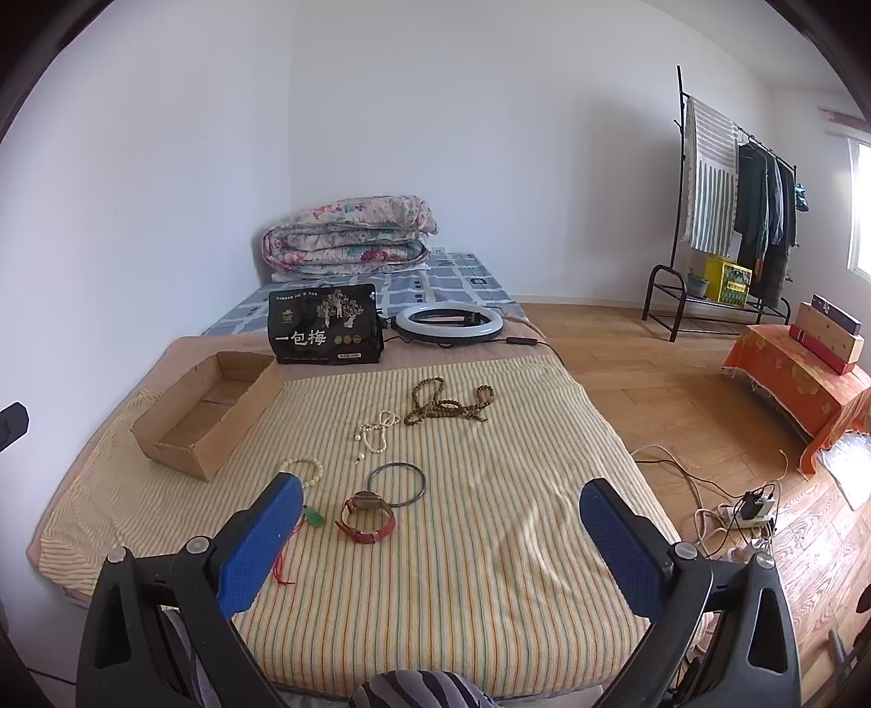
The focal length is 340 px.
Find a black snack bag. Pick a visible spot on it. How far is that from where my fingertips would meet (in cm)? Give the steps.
Where the fingertips would meet: pixel (440, 470), depth ≈ 12.9 cm
Black snack bag: pixel (316, 325), depth ≈ 63.4 cm
Forward = object depth - fingertip depth = 63.4 - 12.9 = 50.5 cm
Right of the fingertips ≈ -24.5 cm
Down from the fingertips ≈ -14.1 cm
Distance = √(forward² + right² + down²) = √(50.5² + (-24.5)² + (-14.1)²) = 57.9 cm
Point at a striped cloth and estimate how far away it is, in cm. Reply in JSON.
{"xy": [488, 584], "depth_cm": 27.7}
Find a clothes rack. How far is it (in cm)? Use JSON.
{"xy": [685, 298], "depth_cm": 141.4}
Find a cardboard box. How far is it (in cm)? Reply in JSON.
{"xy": [191, 428], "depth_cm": 45.1}
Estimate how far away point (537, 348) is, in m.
0.714
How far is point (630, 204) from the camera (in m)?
1.650
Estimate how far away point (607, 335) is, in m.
1.598
